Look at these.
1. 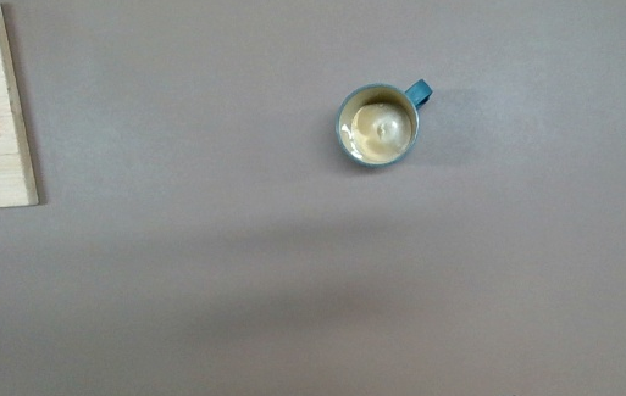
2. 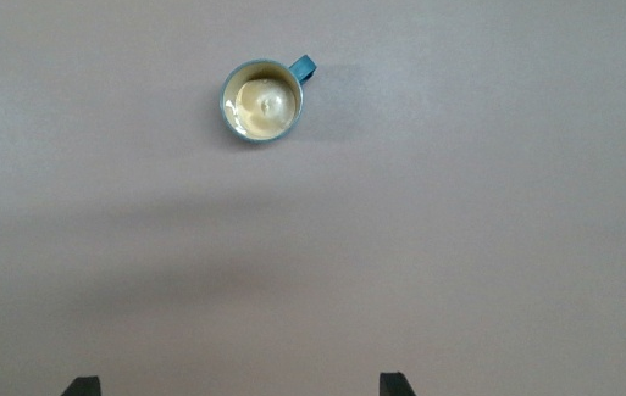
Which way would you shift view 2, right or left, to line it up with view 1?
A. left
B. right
B.
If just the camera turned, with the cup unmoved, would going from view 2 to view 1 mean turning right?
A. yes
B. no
B.
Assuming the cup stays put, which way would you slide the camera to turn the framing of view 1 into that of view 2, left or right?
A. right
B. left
A.
